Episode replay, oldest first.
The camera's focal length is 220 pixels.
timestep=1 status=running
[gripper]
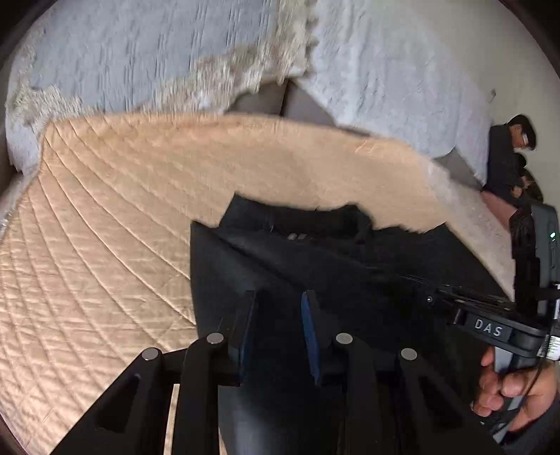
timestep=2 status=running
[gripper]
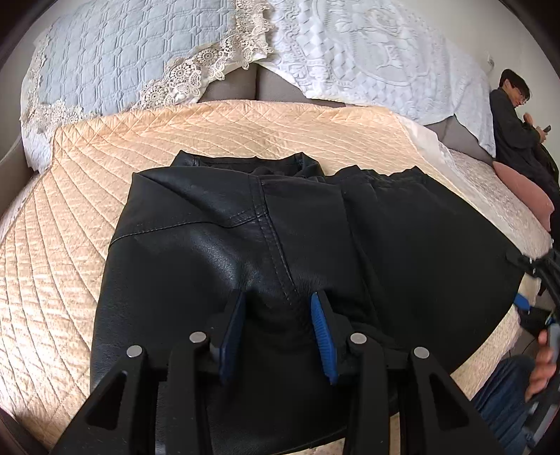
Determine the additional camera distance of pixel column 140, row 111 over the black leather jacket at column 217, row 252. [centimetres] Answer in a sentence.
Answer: Depth difference is 21.7 centimetres.
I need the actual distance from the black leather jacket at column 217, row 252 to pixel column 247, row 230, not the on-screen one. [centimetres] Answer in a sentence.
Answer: The distance is about 2.5 centimetres.
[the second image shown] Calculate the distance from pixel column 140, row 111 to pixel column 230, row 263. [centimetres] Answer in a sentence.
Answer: I'd say 44.6 centimetres.
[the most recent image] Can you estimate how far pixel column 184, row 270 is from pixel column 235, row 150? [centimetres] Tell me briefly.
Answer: Roughly 25.7 centimetres.
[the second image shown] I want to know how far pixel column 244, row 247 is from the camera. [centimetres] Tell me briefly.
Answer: Roughly 13.7 centimetres.
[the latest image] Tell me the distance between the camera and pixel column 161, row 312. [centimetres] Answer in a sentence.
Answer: I'd say 10.7 centimetres.
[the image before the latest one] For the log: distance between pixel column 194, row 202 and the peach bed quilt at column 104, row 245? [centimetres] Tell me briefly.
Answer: Roughly 11.9 centimetres in a straight line.
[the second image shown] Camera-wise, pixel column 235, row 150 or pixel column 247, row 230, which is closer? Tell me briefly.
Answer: Going with pixel column 247, row 230.
